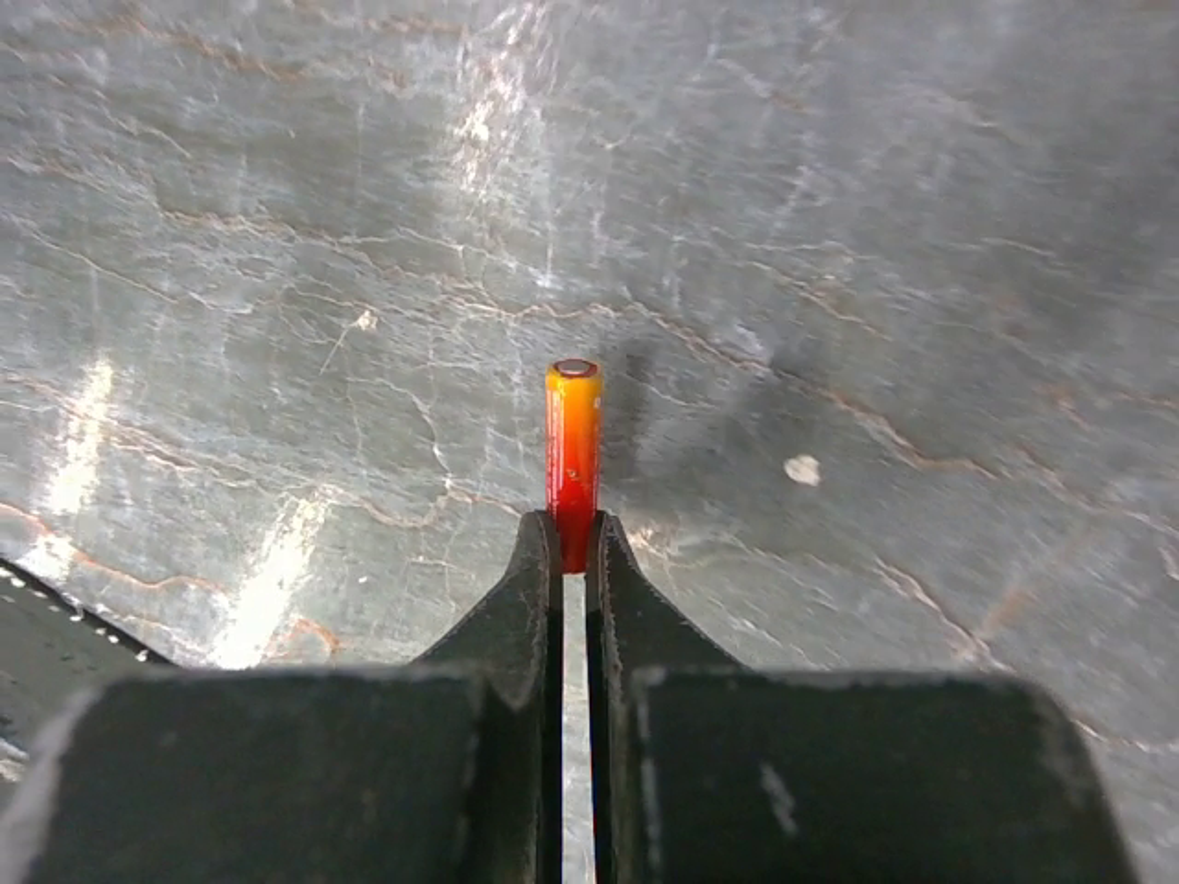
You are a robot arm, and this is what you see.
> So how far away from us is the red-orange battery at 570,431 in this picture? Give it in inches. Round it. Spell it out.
Five inches.
